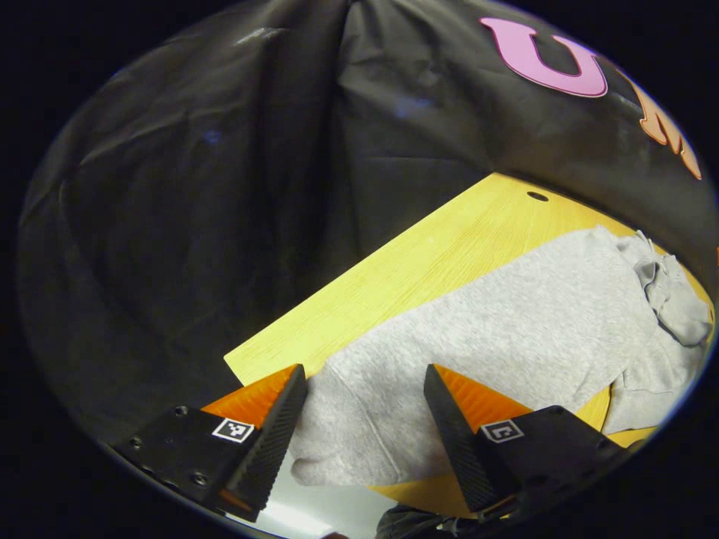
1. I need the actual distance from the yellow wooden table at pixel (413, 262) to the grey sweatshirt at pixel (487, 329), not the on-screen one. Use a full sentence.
The direct distance between the yellow wooden table at pixel (413, 262) and the grey sweatshirt at pixel (487, 329) works out to 11.1 centimetres.
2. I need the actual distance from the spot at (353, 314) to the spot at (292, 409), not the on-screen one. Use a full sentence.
The direct distance between the spot at (353, 314) and the spot at (292, 409) works out to 10.1 centimetres.
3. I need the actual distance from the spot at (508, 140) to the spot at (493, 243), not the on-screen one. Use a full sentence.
The direct distance between the spot at (508, 140) and the spot at (493, 243) works out to 41.6 centimetres.
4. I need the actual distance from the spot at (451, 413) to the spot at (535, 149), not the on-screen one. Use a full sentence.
The direct distance between the spot at (451, 413) and the spot at (535, 149) works out to 64.6 centimetres.
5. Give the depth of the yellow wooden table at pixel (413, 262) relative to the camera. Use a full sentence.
The camera sees the yellow wooden table at pixel (413, 262) at a depth of 24.3 centimetres.
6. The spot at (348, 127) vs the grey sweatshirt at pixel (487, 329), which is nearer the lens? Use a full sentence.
Of the spot at (348, 127) and the grey sweatshirt at pixel (487, 329), the shallower in depth is the grey sweatshirt at pixel (487, 329).
